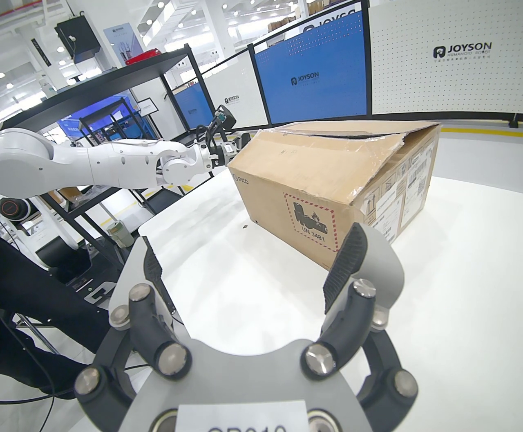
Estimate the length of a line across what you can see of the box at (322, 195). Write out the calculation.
Actual size ≈ 36.5 cm
Edges: (240, 195), (426, 195)
Size in pixels = 426 - 240 = 186 px
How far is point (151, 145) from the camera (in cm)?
47.5
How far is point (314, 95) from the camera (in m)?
2.293
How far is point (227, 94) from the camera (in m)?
3.093
